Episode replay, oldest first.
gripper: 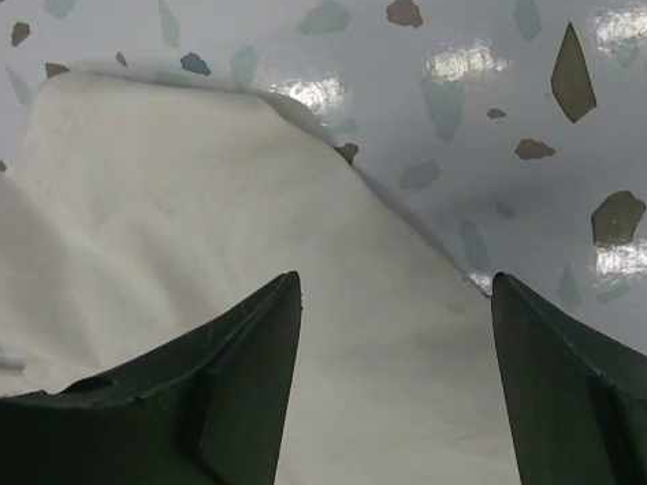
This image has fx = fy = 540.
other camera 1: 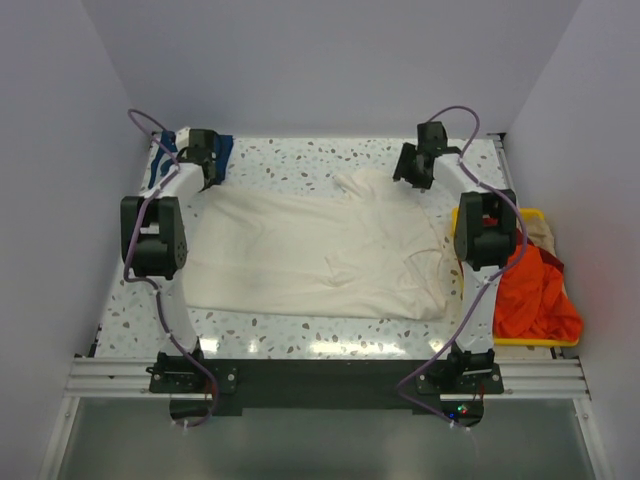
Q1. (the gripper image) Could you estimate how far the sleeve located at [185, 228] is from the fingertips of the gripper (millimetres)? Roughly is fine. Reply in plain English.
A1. The Euclidean distance from the gripper fingertips to the sleeve located at [185, 228] is 94 millimetres.

